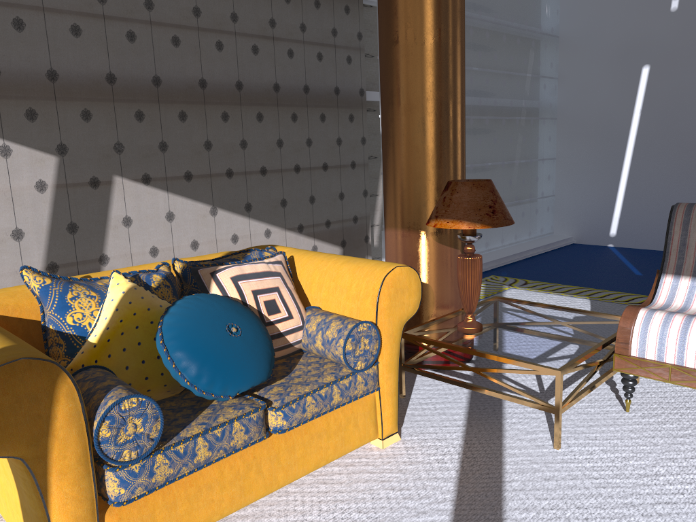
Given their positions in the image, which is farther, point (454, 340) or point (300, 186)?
point (454, 340)

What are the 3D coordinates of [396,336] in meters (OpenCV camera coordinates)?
(0.16, 0.30, 2.66)

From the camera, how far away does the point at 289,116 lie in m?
4.84

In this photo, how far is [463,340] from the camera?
11097mm

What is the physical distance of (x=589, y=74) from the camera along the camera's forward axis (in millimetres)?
7425

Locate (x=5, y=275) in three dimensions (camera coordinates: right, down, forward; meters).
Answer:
(-2.05, 0.05, 3.47)

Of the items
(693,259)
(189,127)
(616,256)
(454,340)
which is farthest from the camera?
(454,340)

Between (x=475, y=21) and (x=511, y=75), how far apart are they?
897 mm

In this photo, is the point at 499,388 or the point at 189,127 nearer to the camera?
the point at 499,388

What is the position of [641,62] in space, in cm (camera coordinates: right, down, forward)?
(326, -237, 699)

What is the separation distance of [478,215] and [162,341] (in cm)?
156

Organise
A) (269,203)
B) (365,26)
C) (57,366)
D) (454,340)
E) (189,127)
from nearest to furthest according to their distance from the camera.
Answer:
(57,366) < (189,127) < (269,203) < (365,26) < (454,340)

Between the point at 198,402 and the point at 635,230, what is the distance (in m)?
6.53

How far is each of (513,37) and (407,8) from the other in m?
4.05

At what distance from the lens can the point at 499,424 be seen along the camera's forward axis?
9.52 ft

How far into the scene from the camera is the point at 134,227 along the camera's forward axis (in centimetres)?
400

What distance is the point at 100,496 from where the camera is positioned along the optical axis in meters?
1.88

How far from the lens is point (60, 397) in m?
1.68

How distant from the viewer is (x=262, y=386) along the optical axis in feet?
7.96

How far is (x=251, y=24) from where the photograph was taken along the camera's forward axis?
4.49m

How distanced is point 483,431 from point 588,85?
5.96m

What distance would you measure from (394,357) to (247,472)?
2.67ft

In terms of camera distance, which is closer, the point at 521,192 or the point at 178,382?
the point at 178,382
